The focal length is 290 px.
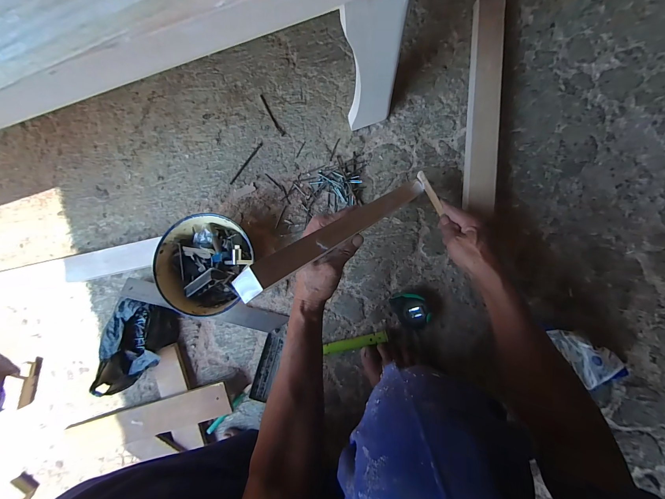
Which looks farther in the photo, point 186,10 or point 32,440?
point 32,440

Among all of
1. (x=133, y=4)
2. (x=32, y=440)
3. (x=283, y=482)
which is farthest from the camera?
(x=32, y=440)

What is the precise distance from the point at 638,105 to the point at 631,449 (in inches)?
24.72

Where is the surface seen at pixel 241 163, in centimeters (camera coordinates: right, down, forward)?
(-19.3, -18.2, 61.0)

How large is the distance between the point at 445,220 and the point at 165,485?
1.703 ft

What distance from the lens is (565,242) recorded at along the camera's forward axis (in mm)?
552

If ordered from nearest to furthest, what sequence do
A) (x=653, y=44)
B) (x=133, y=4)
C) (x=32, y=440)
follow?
(x=133, y=4) → (x=653, y=44) → (x=32, y=440)

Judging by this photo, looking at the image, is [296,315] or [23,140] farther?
[23,140]

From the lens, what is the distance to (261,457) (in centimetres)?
33.5

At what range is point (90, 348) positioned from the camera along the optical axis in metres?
0.618

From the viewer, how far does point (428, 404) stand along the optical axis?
0.199 metres

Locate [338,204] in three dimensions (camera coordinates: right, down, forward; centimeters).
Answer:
(1.2, -9.1, 58.4)

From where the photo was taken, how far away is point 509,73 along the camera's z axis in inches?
22.35

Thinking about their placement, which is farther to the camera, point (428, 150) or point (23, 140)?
point (23, 140)

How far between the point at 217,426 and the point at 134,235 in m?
0.434

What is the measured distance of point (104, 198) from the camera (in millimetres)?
631

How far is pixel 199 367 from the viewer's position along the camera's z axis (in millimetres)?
592

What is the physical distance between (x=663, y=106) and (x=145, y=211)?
104.3 centimetres

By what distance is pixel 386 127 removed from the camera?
0.591 metres

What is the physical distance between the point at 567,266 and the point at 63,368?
1.040 metres

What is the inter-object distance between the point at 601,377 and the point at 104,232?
998mm

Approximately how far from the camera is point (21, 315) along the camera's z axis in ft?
2.038

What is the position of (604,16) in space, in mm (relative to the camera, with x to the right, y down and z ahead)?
(523, -448, 556)
